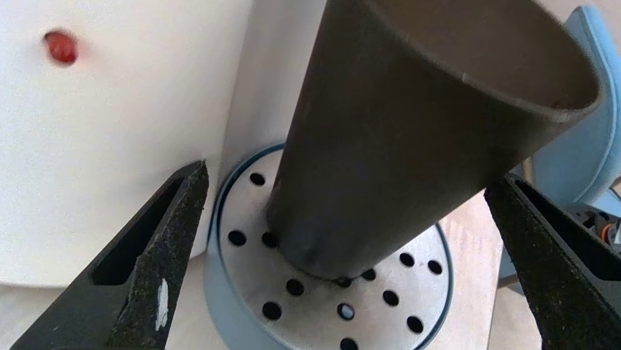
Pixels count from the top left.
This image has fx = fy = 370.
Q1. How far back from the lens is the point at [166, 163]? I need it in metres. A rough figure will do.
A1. About 0.12 metres

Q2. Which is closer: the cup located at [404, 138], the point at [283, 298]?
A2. The cup located at [404, 138]

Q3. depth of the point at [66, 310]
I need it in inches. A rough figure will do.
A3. About 3 inches

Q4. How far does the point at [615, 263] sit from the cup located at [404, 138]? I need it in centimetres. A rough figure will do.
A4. About 5 centimetres

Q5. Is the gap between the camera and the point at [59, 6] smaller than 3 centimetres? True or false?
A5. False

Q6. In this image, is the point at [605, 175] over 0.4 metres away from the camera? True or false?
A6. True

